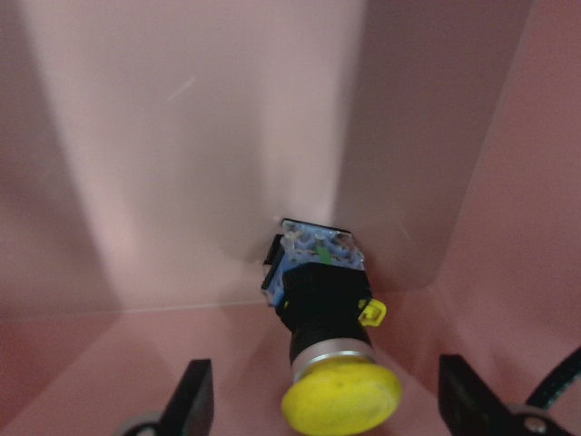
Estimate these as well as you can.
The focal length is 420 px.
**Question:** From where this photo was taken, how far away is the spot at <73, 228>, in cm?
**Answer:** Close to 16.6 cm.

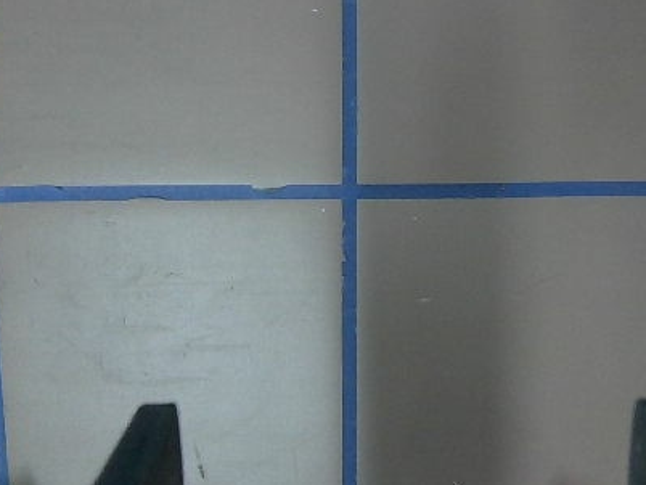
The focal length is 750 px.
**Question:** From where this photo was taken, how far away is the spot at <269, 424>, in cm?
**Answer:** Close to 51.6 cm.

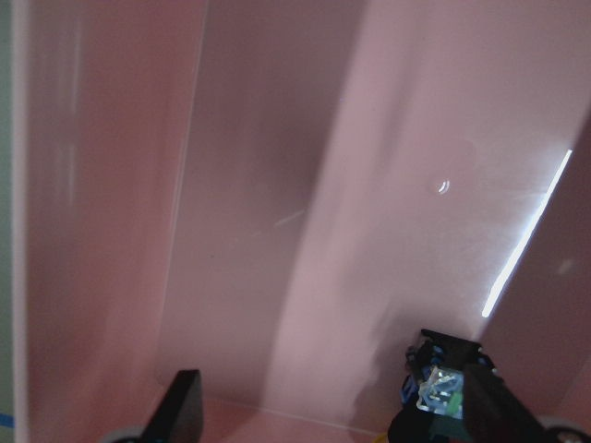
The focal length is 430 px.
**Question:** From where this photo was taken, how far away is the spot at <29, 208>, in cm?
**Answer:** Close to 9.7 cm.

